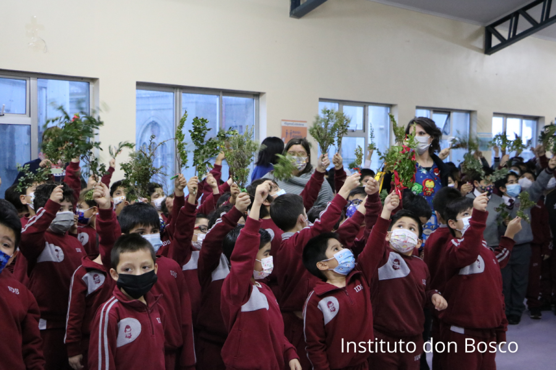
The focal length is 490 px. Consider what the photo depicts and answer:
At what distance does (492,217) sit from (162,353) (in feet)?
12.5

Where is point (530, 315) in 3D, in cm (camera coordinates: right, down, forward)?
(279, 144, 537)

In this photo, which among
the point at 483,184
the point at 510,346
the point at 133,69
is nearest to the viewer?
the point at 483,184

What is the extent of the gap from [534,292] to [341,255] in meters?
4.05

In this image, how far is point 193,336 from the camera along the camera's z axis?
8.55 feet

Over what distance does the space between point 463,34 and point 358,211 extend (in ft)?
26.8

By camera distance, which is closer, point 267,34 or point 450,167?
point 450,167

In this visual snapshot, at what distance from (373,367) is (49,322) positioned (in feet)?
6.16

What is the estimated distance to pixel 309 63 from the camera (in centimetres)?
747

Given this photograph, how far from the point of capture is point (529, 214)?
17.2 feet

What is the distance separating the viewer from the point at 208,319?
2709 mm

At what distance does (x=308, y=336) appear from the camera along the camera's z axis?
2375 mm

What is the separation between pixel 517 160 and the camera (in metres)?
5.84

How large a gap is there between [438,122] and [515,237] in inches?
186

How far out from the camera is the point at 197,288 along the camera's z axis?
9.62 feet

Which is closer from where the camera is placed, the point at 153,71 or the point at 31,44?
the point at 31,44

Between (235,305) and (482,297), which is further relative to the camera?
(482,297)

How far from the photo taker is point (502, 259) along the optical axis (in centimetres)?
341

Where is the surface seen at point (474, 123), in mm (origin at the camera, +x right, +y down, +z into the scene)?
(3945, -1232, 9781)

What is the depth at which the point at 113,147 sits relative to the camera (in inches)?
225

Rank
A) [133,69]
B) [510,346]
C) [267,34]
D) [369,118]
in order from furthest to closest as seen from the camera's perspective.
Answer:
1. [369,118]
2. [267,34]
3. [133,69]
4. [510,346]

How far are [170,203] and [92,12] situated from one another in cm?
290

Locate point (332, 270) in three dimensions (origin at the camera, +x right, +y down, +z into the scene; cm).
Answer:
(27, 43, 247)
